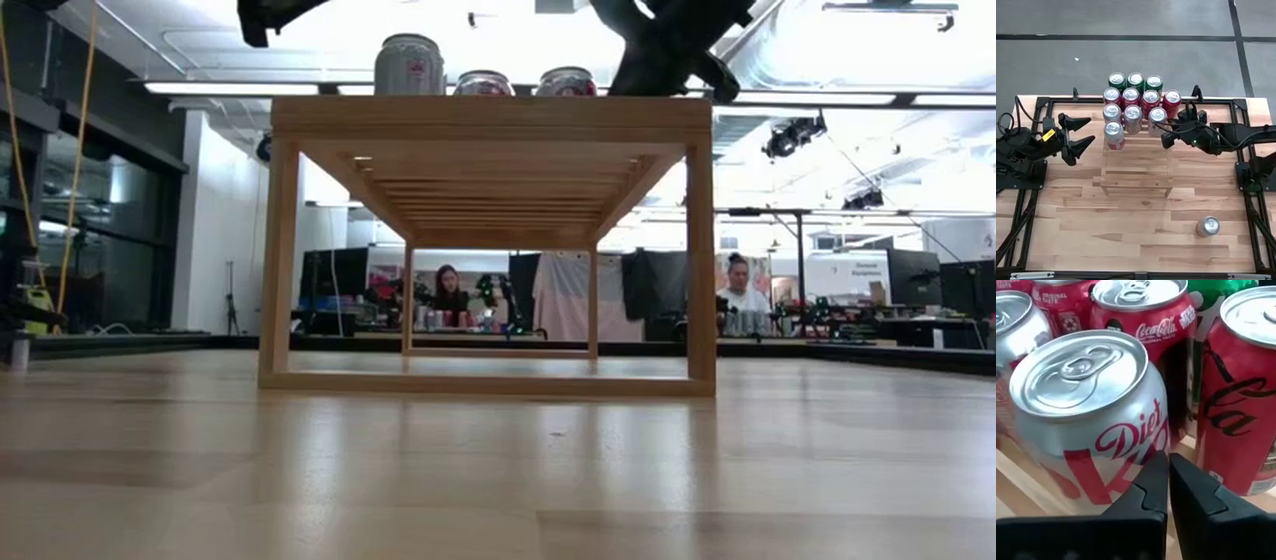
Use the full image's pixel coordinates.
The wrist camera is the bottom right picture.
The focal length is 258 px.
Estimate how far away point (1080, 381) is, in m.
0.101
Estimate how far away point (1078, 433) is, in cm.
9.5
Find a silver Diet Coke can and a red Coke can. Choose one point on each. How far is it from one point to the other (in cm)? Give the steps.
Silver Diet Coke can: pixel (1091, 400), depth ≈ 9.4 cm
Red Coke can: pixel (1273, 385), depth ≈ 10.4 cm
Gap in the image plane ≈ 7.2 cm
Depth gap = 10.4 − 9.4 = 1.0 cm
Total distance = √(gap in the image plane² + depth gap²) = √(7.2² + 1.0²) = 7.3 cm
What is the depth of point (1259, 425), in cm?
12.0
